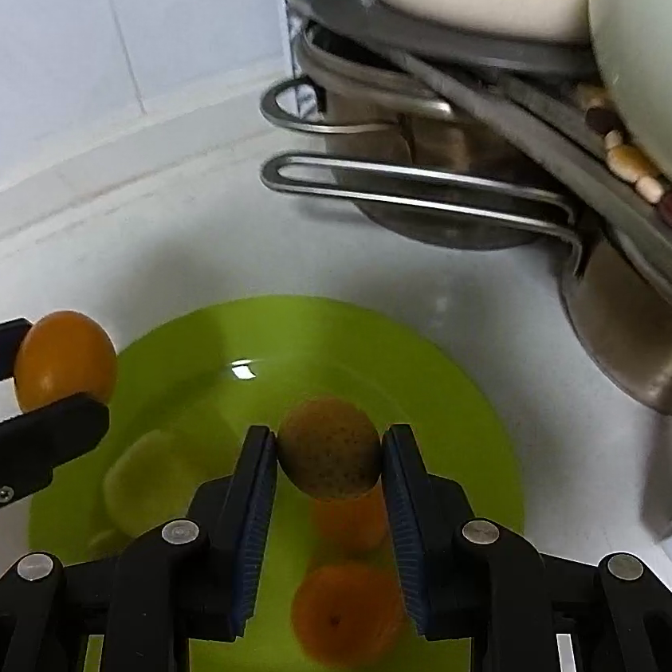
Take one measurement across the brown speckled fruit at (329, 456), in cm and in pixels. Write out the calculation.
Physical span ≈ 2.5 cm
Opposite edges: (327, 398), (331, 498)
Span in pixels = sqrt((331 - 327)^2 + (498 - 398)^2) = 100 px
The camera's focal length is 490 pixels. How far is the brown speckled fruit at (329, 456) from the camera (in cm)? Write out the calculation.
Depth = focal length * physical span / span in pixels = 490 * 2.5 / 100 = 12.2 cm
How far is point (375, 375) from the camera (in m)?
0.23
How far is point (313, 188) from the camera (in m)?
0.23
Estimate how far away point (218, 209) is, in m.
0.34
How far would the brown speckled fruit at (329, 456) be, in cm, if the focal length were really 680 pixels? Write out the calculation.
Depth = focal length * physical span / span in pixels = 680 * 2.5 / 100 = 17.0 cm
